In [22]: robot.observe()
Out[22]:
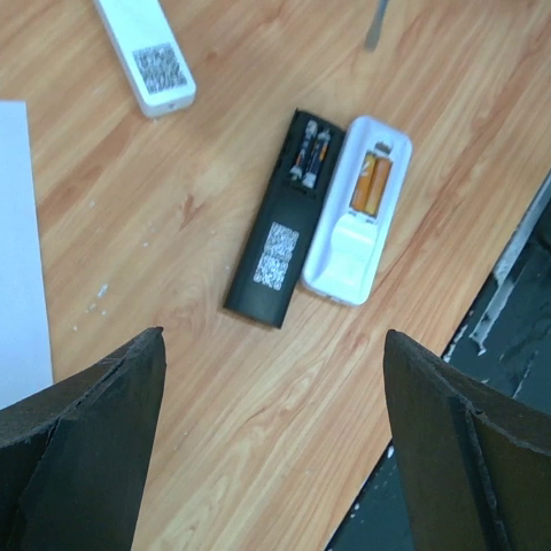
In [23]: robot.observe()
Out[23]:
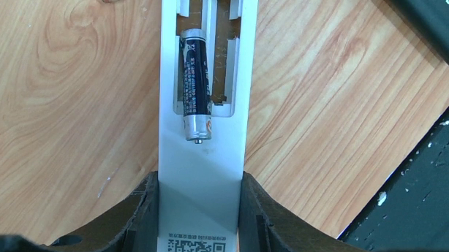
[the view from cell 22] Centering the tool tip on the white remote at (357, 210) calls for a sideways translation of 5.3 cm to the right.
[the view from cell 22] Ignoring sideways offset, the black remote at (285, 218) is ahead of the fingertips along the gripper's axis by 15.5 cm.
